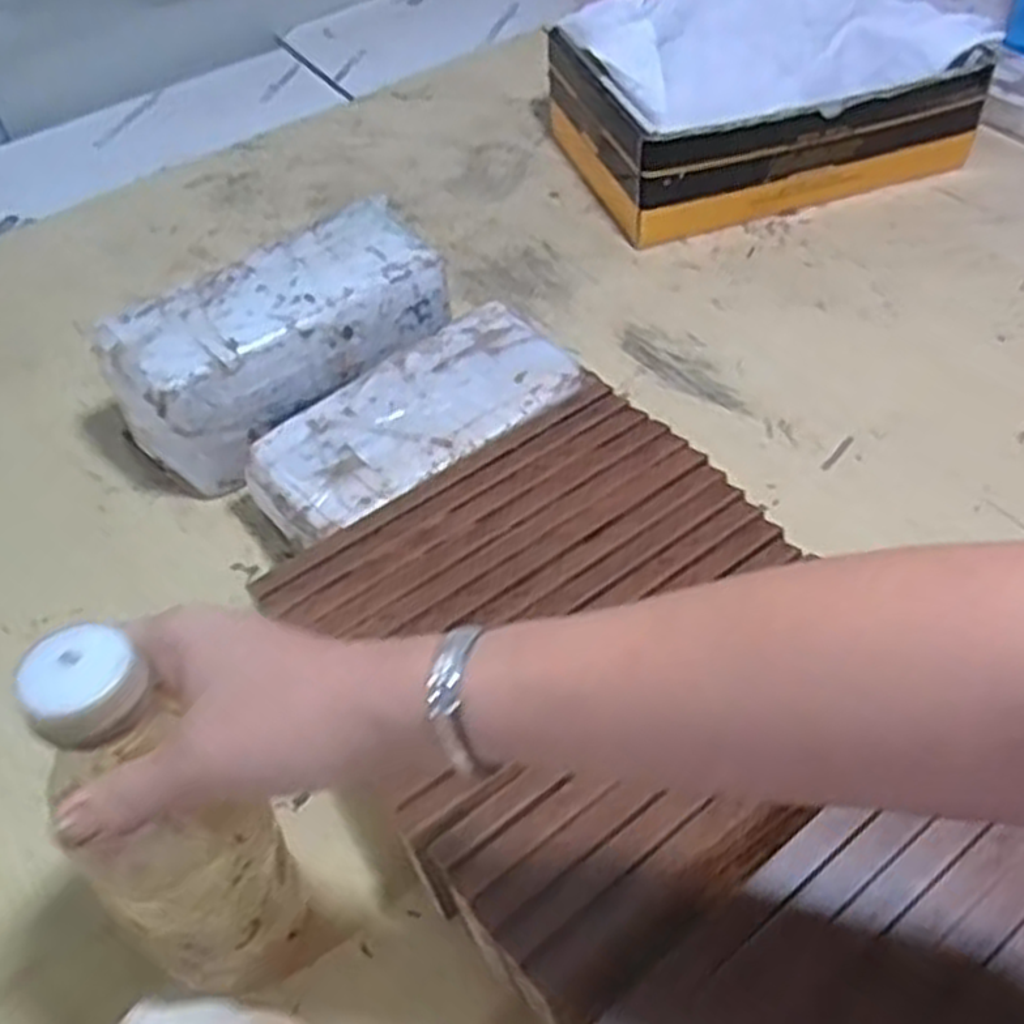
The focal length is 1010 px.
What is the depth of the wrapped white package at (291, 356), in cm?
67.9
